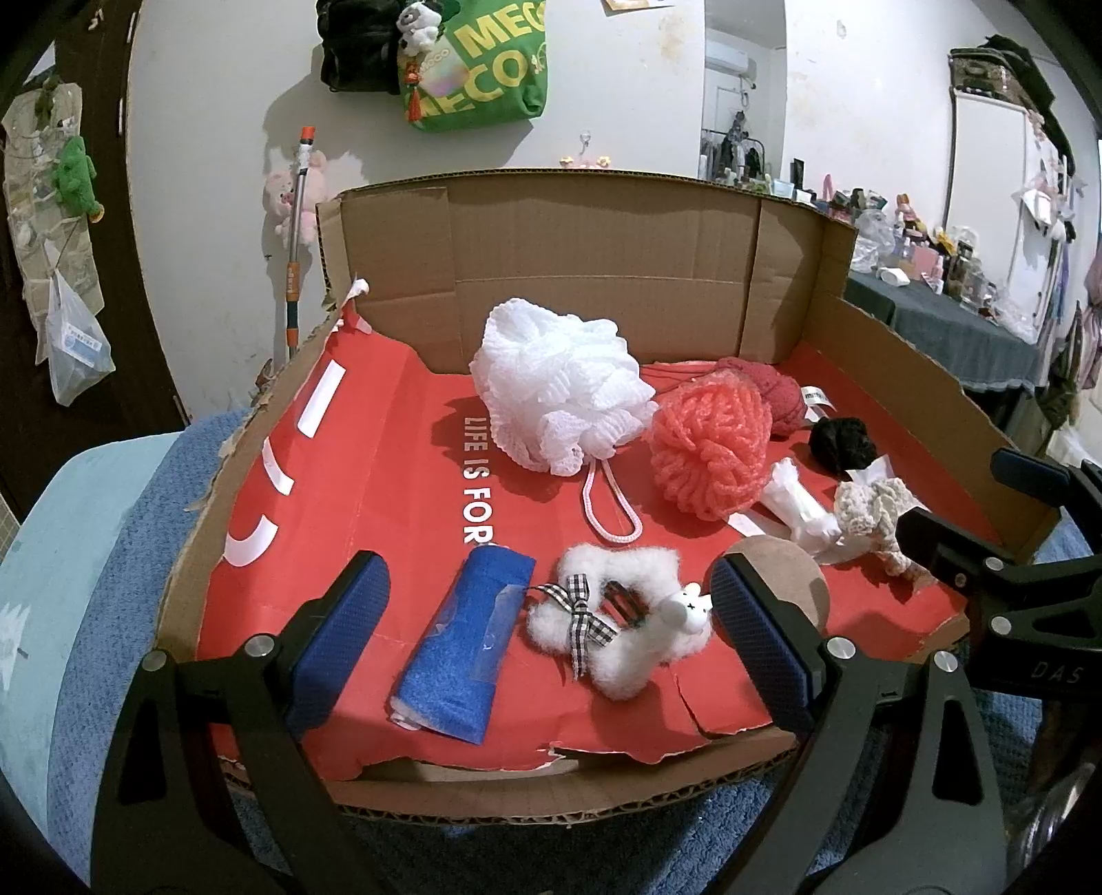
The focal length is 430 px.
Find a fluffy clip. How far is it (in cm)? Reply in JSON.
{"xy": [620, 627], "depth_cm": 12.9}
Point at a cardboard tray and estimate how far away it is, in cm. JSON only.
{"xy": [889, 345], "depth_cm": 21.3}
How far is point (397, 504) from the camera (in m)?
0.18
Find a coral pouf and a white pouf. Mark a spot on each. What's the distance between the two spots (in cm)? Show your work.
Coral pouf: pixel (710, 448), depth ~ 16.1 cm
White pouf: pixel (558, 393), depth ~ 17.5 cm
Offset in the image plane ~ 6.4 cm
Depth offset = 17.5 - 16.1 = 1.4 cm
Total distance = sqrt(offset in the image plane**2 + depth offset**2) = sqrt(6.4**2 + 1.4**2) = 6.6 cm
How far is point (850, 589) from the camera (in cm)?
14.7
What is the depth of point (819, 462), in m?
0.22
